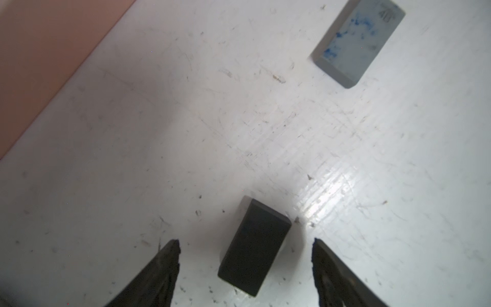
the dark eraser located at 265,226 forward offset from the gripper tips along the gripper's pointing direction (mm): 6
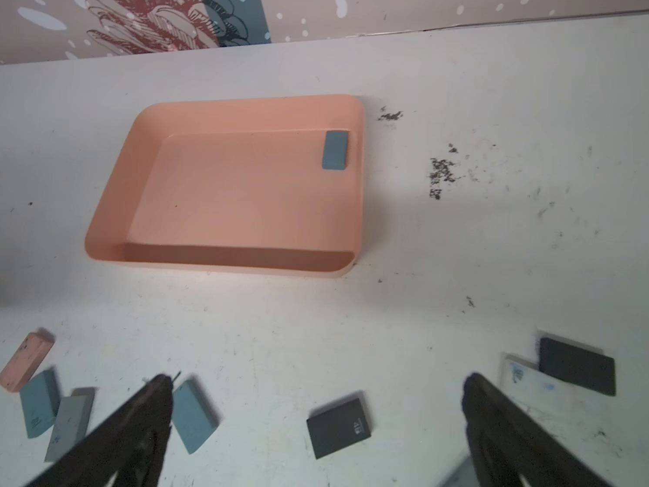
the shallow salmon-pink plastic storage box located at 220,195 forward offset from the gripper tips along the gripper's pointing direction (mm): 247
